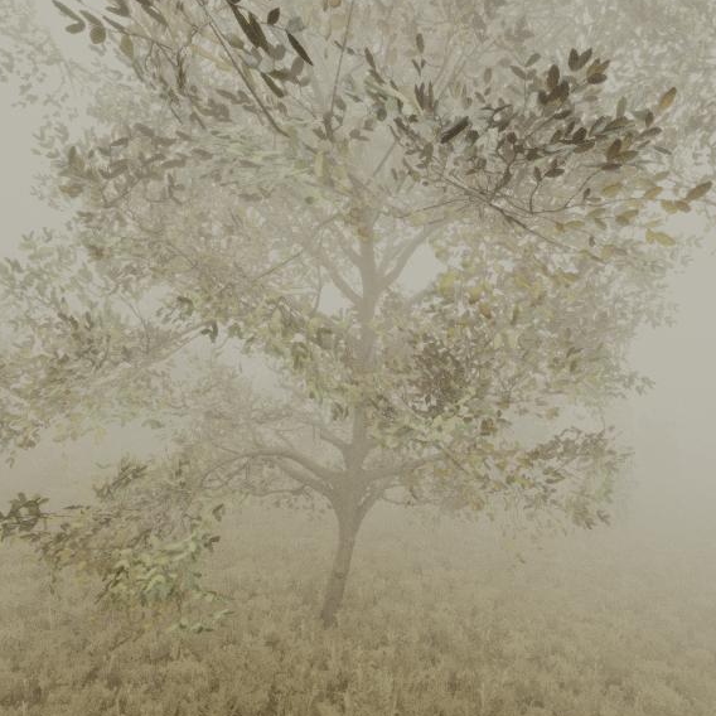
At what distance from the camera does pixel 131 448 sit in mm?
21079

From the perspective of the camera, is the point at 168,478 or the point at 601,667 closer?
the point at 168,478

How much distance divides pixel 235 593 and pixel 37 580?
4.54 m

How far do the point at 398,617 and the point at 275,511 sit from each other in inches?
274

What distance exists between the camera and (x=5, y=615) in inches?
323

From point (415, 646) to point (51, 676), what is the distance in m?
6.64

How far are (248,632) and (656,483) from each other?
3077 cm

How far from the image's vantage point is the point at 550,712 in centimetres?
689

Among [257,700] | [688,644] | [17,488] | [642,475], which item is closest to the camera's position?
[257,700]

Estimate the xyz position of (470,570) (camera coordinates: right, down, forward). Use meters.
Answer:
(3.48, 6.53, 12.06)

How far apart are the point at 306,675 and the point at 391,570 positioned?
14.6ft

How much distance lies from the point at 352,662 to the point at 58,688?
4901 millimetres

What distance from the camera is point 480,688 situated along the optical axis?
7.55 m

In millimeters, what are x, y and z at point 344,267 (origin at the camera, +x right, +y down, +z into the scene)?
(-318, -2338, 10651)

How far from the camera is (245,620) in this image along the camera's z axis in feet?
27.8

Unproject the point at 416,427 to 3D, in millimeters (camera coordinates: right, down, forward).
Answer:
(745, 885, 4999)

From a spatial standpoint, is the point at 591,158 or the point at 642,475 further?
the point at 642,475

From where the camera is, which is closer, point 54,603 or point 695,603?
point 54,603

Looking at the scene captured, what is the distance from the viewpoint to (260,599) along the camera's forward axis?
30.1 feet

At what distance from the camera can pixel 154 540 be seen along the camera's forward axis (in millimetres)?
6235

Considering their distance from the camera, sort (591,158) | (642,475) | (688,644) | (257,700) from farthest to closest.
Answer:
(642,475) → (688,644) → (257,700) → (591,158)

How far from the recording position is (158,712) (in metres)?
6.34

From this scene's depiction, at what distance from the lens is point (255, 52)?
12.1 feet
